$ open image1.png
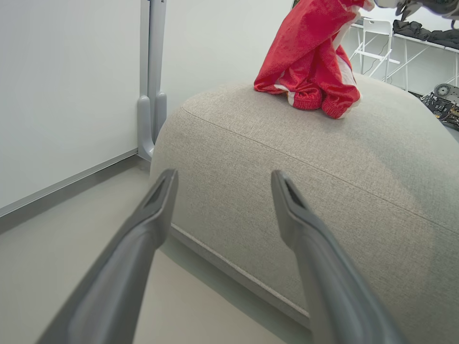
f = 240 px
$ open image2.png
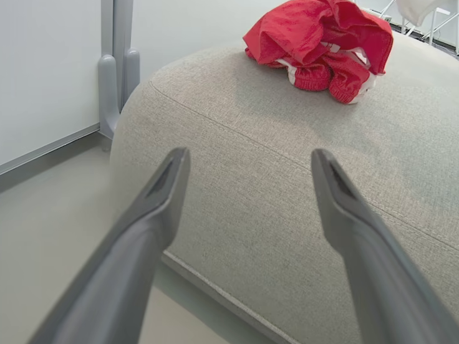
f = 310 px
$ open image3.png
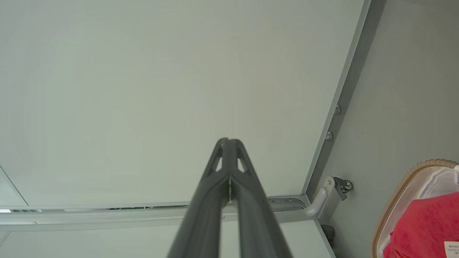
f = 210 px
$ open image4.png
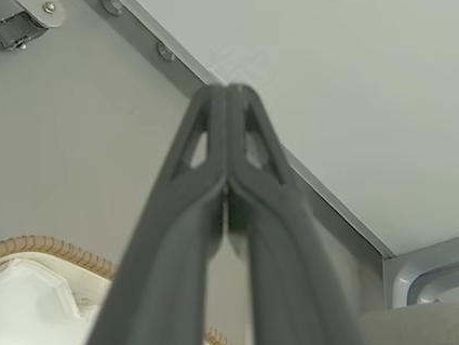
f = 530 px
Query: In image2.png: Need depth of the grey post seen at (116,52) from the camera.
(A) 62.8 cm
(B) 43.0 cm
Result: (A) 62.8 cm
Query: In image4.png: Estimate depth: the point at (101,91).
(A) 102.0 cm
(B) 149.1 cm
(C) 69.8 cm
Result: (C) 69.8 cm
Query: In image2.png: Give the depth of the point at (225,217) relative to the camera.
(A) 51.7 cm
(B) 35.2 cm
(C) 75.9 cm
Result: (B) 35.2 cm
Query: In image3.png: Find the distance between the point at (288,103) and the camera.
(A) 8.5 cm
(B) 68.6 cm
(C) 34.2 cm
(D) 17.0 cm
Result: (B) 68.6 cm
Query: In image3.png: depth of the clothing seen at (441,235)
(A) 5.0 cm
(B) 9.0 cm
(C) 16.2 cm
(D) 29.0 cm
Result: (D) 29.0 cm
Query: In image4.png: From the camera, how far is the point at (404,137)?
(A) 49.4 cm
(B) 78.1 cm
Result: (B) 78.1 cm
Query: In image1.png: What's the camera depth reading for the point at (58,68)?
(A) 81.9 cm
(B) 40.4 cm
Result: (B) 40.4 cm
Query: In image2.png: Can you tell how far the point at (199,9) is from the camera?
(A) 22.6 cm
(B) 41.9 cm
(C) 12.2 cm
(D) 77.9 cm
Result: (D) 77.9 cm
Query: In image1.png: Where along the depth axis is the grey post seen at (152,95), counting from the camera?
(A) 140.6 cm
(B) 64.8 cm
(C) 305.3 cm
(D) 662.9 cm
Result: (B) 64.8 cm
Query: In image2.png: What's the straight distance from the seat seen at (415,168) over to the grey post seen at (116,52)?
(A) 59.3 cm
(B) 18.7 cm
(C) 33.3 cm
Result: (A) 59.3 cm
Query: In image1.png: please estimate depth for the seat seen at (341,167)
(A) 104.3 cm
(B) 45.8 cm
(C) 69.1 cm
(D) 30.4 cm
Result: (D) 30.4 cm
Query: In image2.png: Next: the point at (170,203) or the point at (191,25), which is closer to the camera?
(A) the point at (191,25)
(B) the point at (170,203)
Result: (B) the point at (170,203)
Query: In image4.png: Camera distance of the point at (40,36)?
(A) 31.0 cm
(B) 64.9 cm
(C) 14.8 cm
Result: (B) 64.9 cm
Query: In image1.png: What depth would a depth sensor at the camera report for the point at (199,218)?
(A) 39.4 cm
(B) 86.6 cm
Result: (A) 39.4 cm
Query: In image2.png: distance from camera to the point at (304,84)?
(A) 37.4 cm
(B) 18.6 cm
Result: (A) 37.4 cm
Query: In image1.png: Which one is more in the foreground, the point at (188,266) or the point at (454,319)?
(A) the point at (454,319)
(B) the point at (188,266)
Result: (A) the point at (454,319)
